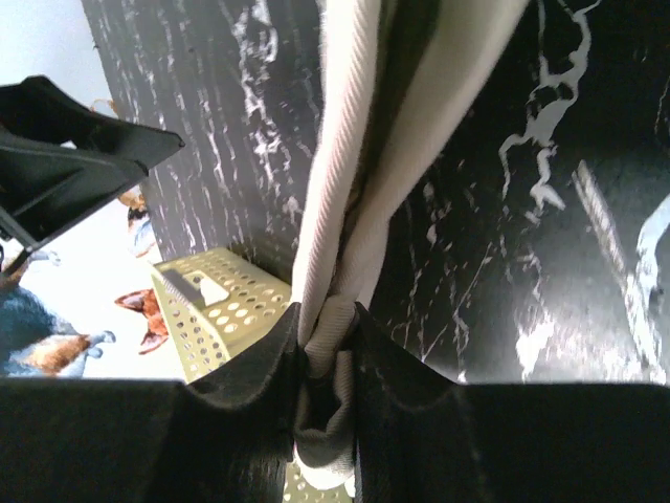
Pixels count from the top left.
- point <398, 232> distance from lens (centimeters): 22.6
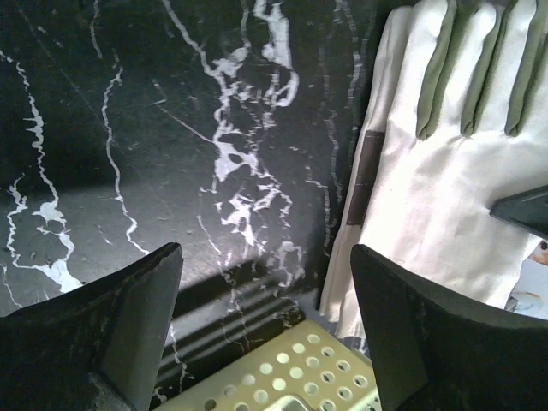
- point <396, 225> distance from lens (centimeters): 25.8
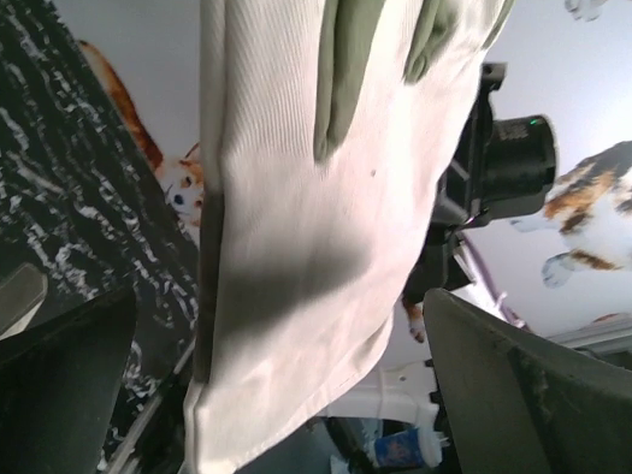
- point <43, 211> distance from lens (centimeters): 52.2
